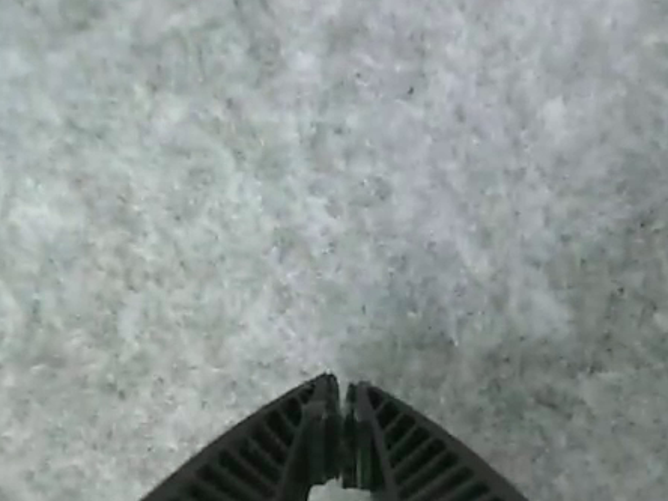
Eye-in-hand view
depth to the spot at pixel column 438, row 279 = 13.7 centimetres.
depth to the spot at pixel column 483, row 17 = 14.2 centimetres.
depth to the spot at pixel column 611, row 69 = 13.8 centimetres.
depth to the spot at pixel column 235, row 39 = 14.7 centimetres.
